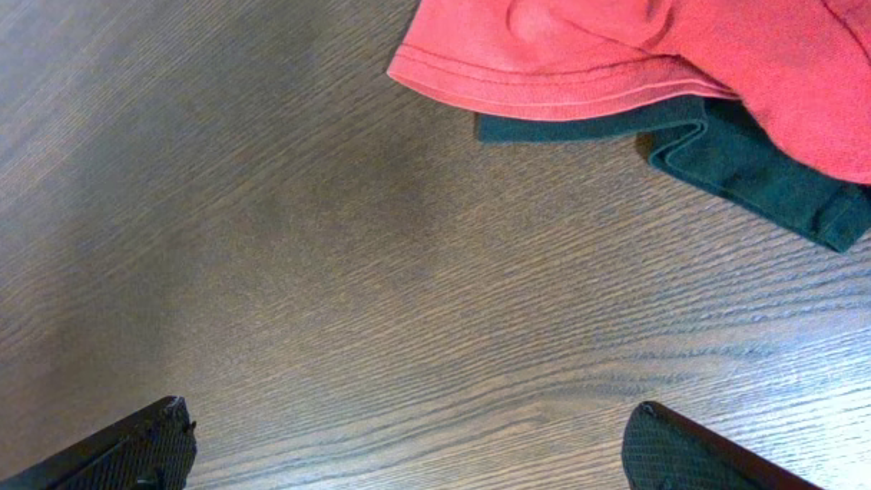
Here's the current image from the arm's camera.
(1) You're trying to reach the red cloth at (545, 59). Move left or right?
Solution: right
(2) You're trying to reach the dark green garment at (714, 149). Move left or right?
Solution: right
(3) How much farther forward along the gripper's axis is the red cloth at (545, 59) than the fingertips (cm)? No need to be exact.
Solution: 16 cm
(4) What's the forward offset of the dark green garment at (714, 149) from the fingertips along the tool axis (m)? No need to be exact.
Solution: 0.12 m
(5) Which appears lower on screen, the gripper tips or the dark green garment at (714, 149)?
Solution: the gripper tips
